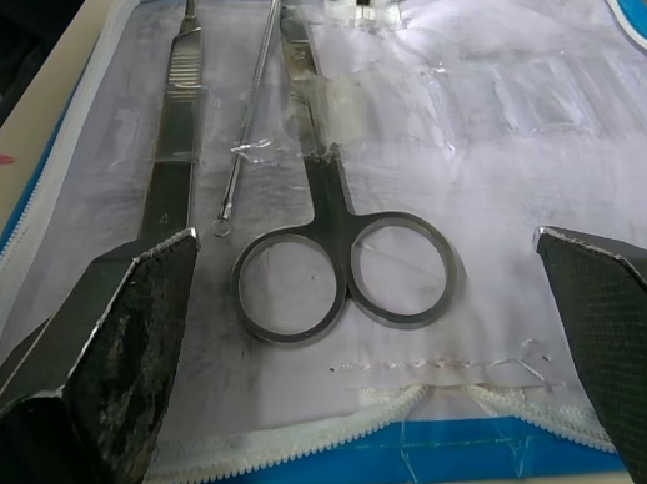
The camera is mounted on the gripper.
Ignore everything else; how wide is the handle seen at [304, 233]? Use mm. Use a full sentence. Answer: Width-wise, the handle seen at [304, 233] comes in at 22 millimetres.
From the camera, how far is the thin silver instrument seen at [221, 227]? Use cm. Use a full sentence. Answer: The thin silver instrument seen at [221, 227] is at a depth of 10.8 centimetres.
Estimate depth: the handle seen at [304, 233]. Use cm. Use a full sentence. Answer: In camera coordinates, the handle seen at [304, 233] has a depth of 10.7 centimetres.
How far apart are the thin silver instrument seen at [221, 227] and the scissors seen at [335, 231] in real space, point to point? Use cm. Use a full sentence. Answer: Measured in 3D, the distance from the thin silver instrument seen at [221, 227] to the scissors seen at [335, 231] is 2.5 centimetres.
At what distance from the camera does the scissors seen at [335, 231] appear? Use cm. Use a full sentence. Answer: The z-distance from the camera to the scissors seen at [335, 231] is 10.7 centimetres.
